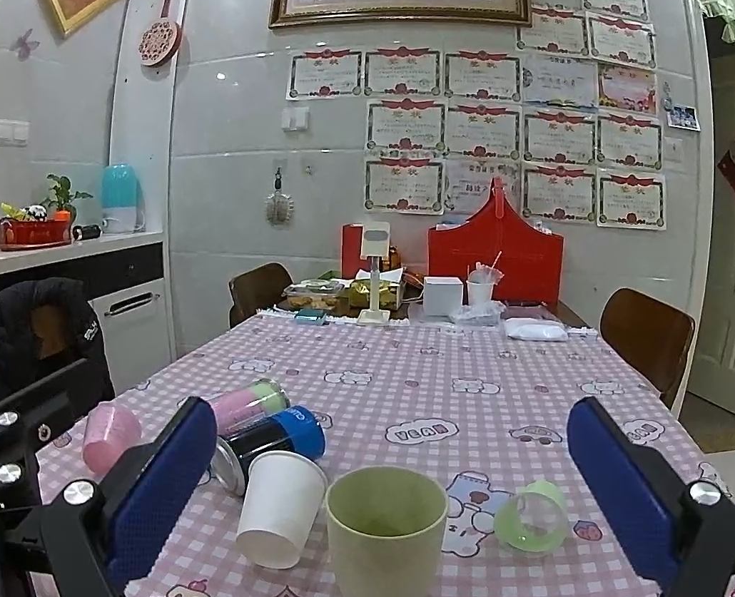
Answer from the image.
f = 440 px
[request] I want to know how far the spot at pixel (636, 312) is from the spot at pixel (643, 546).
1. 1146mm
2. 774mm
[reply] 1
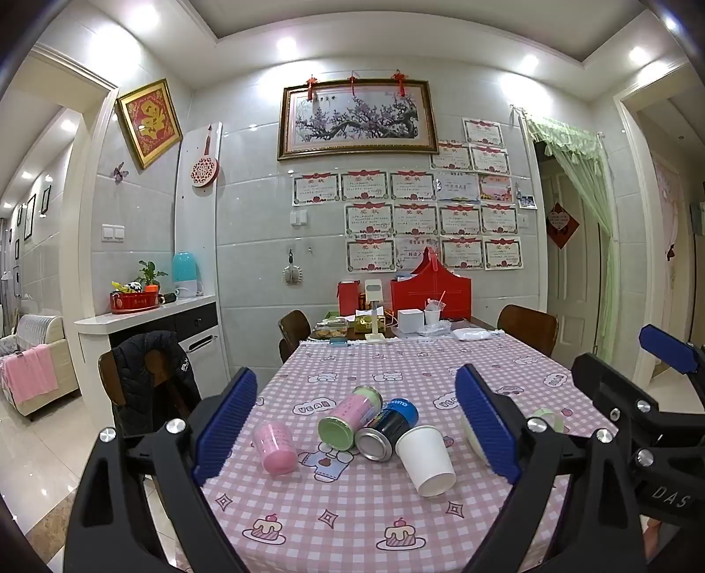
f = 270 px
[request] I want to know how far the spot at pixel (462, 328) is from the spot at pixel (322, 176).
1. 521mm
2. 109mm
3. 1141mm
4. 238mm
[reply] 3
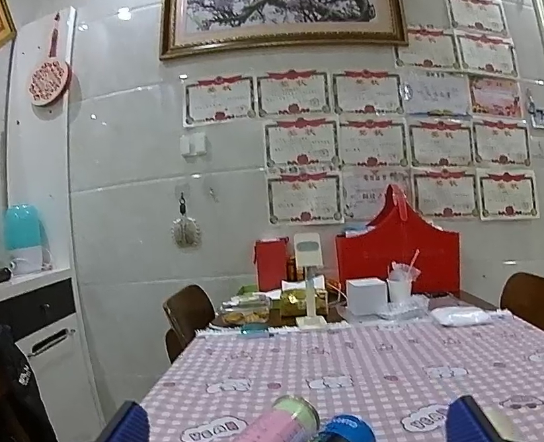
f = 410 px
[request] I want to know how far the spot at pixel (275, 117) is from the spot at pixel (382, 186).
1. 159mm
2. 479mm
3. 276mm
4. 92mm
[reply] 2
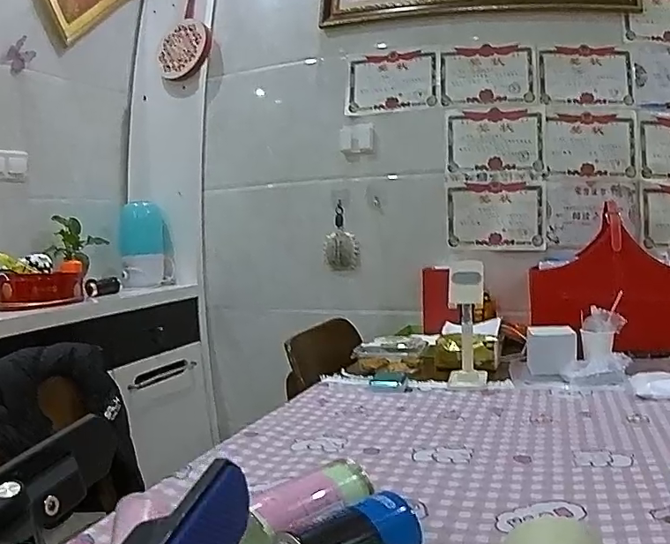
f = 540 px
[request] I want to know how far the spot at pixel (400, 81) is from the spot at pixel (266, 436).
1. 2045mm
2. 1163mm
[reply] 2
